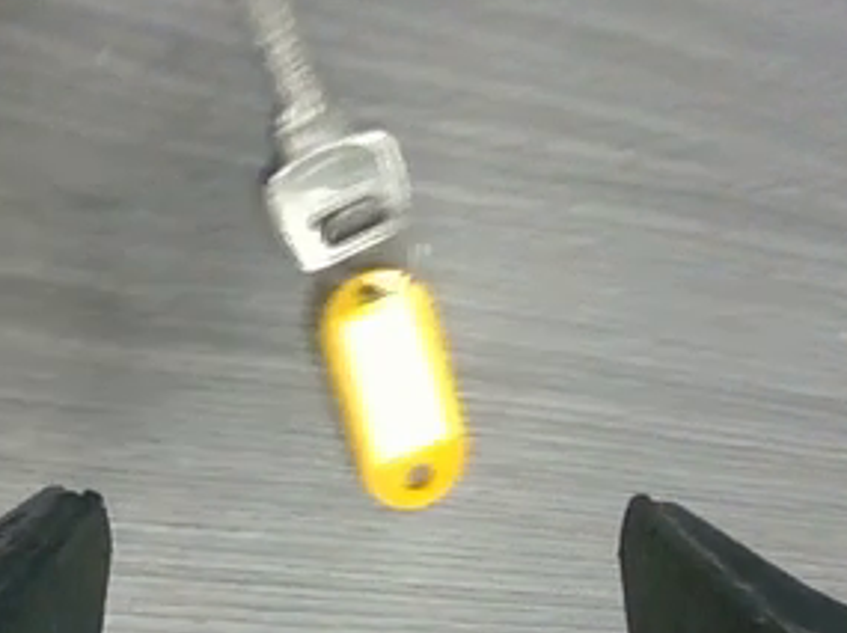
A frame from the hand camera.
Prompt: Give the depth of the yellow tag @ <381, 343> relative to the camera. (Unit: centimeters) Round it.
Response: Approximately 22 cm.

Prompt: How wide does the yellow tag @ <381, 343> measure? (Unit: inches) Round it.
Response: About 1 in across.

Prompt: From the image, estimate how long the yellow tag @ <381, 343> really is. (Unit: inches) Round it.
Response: I'd say 2 in.

